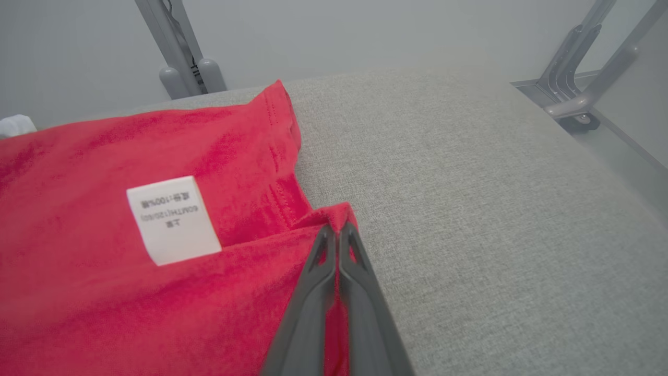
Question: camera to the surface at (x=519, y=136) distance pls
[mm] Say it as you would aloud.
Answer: two hundred eight millimetres

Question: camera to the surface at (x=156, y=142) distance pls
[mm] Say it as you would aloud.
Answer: one hundred eighty-seven millimetres

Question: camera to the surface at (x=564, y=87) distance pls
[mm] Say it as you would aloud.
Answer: seven hundred fifty-eight millimetres

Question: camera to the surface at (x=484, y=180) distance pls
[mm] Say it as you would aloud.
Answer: one hundred seventy-seven millimetres

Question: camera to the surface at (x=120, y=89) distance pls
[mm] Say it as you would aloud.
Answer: four hundred ninety-seven millimetres

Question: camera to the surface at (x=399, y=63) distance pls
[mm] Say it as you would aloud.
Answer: six hundred thirteen millimetres

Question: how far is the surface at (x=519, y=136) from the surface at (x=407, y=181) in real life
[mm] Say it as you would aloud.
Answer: one hundred sixteen millimetres

